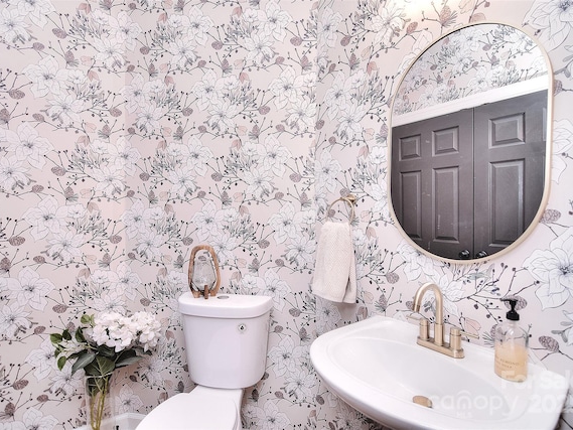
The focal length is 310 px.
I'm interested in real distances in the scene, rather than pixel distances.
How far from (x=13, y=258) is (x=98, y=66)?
0.98 metres

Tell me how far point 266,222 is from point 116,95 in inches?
40.5

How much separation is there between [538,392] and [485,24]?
3.19ft

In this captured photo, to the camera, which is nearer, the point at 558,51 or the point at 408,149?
the point at 558,51

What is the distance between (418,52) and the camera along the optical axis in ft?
3.55

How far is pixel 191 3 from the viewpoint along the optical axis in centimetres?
154

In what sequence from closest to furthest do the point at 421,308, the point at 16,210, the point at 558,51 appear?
the point at 558,51, the point at 421,308, the point at 16,210

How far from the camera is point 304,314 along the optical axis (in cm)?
147

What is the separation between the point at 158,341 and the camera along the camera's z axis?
5.25 feet

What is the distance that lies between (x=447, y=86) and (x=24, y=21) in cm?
175

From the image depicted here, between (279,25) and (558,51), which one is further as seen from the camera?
(279,25)

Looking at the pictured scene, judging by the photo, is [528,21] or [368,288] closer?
[528,21]

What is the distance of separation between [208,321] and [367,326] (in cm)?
67

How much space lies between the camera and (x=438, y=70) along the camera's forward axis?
1.02 m

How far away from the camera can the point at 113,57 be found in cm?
159

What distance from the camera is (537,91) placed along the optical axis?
0.81 metres

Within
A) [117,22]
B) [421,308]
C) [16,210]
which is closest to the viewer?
[421,308]

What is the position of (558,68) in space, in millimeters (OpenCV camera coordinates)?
(678, -364, 783)

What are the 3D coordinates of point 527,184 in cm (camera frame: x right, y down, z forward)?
(63, -8, 82)

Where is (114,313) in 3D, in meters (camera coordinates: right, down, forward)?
(-0.79, 0.45, 1.41)

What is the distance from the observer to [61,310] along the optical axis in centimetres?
144

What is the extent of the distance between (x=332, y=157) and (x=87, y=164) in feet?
3.91

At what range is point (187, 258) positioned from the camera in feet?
5.10
